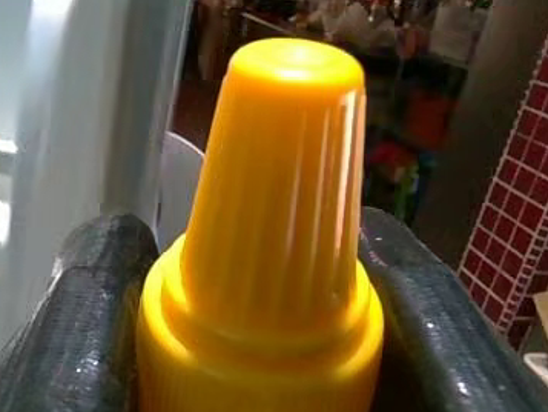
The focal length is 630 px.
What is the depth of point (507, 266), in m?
1.137
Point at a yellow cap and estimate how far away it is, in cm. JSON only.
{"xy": [269, 282], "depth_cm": 6.3}
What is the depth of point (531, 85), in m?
1.146
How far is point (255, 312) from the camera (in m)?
0.064
